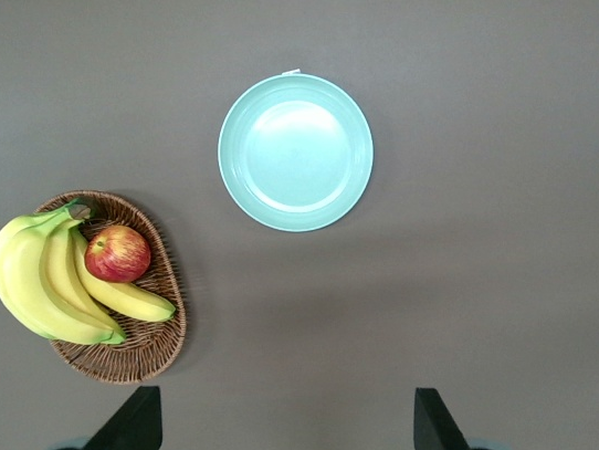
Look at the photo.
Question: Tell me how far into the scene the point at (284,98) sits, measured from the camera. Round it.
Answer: Around 55 cm

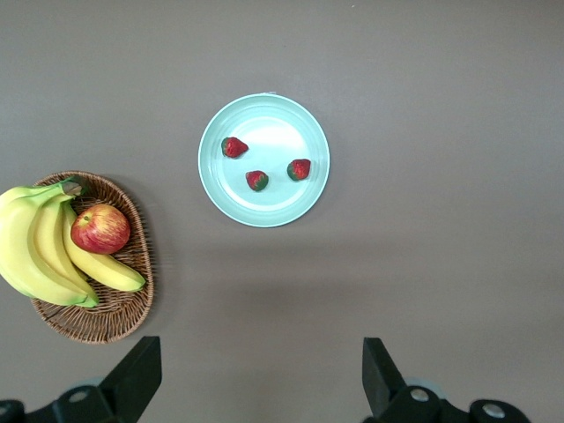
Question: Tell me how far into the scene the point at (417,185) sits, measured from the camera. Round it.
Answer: Around 53 cm

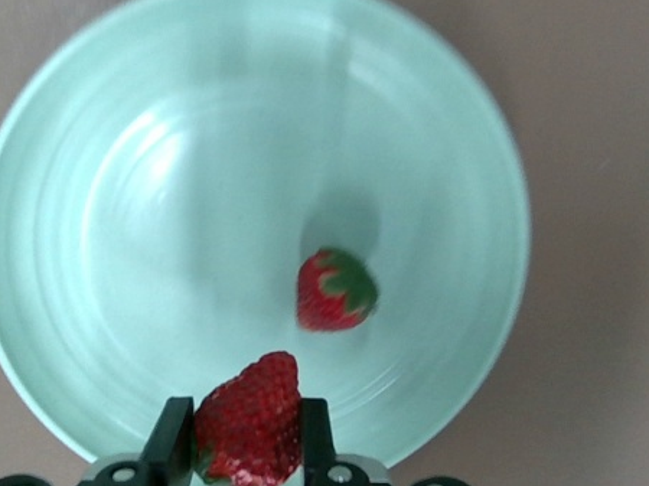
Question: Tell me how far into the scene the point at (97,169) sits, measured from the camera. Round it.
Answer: Around 20 cm

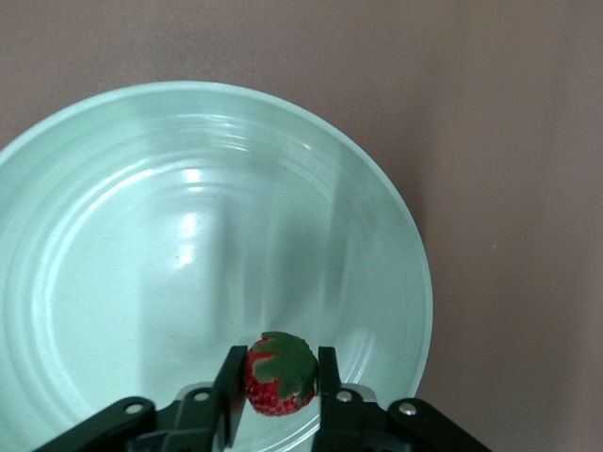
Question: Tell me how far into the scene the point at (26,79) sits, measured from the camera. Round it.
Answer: Around 15 cm

